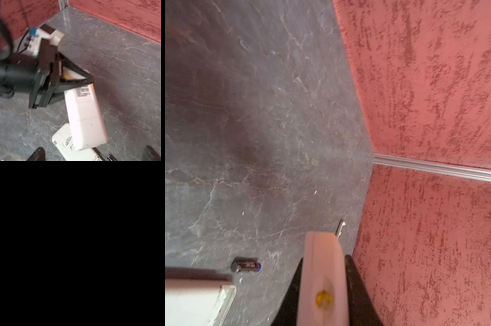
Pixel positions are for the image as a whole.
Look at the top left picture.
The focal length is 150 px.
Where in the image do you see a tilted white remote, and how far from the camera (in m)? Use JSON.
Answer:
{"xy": [85, 116], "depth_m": 0.221}

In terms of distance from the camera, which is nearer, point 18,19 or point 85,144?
point 85,144

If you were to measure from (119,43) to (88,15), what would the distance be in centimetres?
22.1

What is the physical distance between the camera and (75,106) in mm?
226

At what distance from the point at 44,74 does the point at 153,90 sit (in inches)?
12.94

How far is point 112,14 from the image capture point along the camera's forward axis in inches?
23.94

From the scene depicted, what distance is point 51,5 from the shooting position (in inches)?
28.19

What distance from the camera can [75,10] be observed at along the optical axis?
0.681 meters

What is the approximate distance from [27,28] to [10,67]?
0.549 meters

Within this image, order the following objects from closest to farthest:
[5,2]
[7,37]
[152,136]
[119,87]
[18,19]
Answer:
[7,37] < [152,136] < [119,87] < [5,2] < [18,19]

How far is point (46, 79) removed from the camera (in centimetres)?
20.8

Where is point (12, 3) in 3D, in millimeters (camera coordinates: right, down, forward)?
(-264, -284, 581)

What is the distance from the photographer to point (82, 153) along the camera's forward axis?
0.316 metres

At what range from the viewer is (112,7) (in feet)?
1.919

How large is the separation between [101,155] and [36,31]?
275mm

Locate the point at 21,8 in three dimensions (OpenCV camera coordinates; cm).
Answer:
(-24.3, -28.4, 61.7)

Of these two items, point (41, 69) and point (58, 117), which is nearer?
point (41, 69)

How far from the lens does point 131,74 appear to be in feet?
1.437
